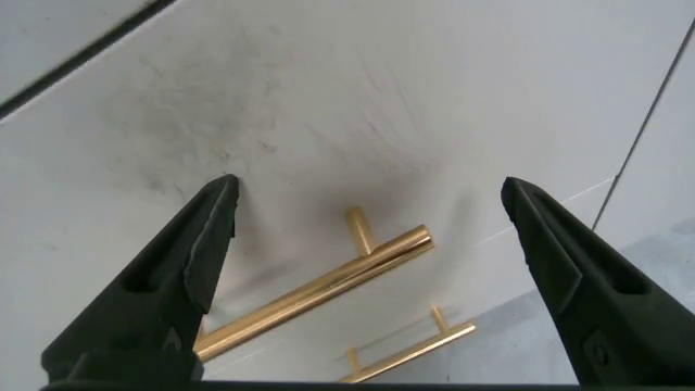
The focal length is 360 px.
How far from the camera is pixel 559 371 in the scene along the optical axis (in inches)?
18.48

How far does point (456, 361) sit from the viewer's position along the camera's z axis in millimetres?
521
